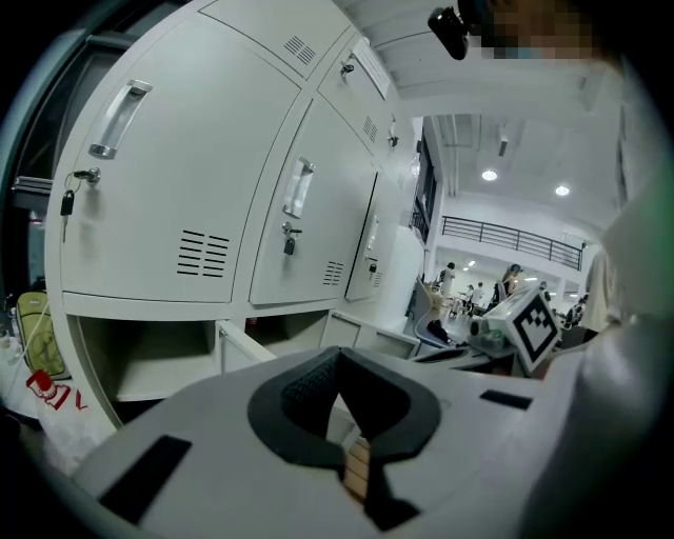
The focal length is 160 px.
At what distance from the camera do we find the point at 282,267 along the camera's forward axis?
283 mm

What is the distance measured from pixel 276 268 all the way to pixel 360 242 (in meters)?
0.283

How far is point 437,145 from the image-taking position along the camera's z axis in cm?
342.1

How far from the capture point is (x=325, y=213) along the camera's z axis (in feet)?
1.099

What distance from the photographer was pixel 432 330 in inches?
41.16

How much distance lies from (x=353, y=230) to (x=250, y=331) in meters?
0.508

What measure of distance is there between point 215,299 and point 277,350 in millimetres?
361

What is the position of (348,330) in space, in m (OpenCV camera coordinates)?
(0.031, 0.175, 0.438)

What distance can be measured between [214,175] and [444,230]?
6.754 m

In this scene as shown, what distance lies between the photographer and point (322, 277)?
382 millimetres

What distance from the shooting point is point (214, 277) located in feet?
0.669

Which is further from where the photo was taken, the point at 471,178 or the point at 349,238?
the point at 471,178

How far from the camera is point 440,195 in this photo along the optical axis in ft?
15.912

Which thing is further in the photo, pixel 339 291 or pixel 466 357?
pixel 339 291

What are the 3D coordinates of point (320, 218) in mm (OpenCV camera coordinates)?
(-35, -108, 327)

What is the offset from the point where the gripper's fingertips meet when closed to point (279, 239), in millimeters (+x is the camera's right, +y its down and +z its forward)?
(-108, -105, 153)

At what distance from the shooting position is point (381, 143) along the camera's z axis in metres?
0.447

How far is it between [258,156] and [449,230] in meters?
6.690

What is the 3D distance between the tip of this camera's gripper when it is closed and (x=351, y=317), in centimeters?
33.4

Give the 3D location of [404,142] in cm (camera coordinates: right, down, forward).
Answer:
(31.0, -58.0, 58.3)

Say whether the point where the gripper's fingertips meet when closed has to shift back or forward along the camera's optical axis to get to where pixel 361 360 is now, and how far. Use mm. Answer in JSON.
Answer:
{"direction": "back", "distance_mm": 21}

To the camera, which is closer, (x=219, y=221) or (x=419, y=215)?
(x=219, y=221)

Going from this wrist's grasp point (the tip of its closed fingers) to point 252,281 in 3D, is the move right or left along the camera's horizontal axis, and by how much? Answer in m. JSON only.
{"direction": "left", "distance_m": 0.154}

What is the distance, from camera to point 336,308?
1.530 feet

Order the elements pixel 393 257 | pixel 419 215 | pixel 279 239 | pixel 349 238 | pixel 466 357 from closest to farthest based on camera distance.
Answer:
pixel 466 357 → pixel 279 239 → pixel 349 238 → pixel 393 257 → pixel 419 215

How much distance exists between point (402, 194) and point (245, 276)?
709 mm

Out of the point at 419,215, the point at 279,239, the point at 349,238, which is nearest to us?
the point at 279,239
